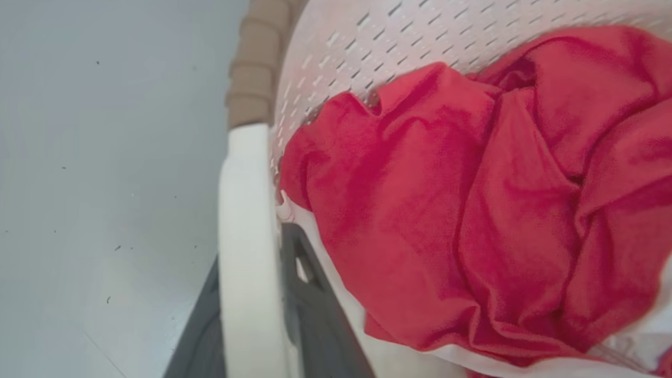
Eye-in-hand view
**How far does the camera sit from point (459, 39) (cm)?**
17.4 centimeters

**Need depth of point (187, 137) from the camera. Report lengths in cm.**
22.7 centimeters

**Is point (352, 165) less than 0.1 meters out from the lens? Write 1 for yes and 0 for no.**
0

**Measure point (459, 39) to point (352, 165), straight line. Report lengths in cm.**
7.0 centimeters

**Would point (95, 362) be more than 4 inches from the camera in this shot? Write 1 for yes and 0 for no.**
1

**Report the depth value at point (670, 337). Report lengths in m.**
0.164 meters

